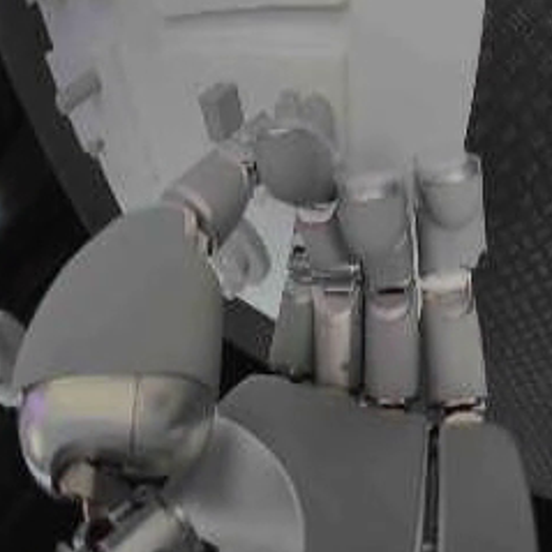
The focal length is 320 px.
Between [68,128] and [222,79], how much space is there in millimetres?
349

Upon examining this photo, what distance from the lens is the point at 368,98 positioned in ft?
0.406

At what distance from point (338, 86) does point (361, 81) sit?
1.0cm

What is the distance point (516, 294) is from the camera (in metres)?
0.145

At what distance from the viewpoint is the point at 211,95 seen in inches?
5.60

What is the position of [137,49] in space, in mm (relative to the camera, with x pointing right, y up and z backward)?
(-96, 121, -178)

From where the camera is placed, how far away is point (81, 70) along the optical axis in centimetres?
21.6

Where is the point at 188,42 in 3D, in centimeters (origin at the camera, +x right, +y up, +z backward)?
(-5.0, 10.5, -15.3)

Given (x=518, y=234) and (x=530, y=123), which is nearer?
(x=530, y=123)

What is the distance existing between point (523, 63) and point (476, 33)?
0.071 feet

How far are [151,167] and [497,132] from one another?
10.13 inches

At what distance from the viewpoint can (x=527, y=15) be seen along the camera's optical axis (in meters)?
0.073

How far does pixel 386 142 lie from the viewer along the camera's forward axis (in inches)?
5.23

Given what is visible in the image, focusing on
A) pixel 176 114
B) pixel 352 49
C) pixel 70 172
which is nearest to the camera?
pixel 352 49

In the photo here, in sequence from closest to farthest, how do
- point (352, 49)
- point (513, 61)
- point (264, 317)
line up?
point (513, 61)
point (352, 49)
point (264, 317)

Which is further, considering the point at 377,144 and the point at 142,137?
the point at 142,137

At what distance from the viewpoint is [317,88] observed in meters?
0.126

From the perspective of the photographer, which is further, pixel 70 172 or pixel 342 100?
pixel 70 172

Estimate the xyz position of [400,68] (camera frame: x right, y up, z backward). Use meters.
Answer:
(0.051, 0.064, -0.108)

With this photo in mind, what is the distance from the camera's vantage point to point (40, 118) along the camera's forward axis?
16.41 inches

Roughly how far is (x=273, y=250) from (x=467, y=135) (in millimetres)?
162

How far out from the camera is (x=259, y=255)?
9.39 inches

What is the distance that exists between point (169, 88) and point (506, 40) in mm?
189
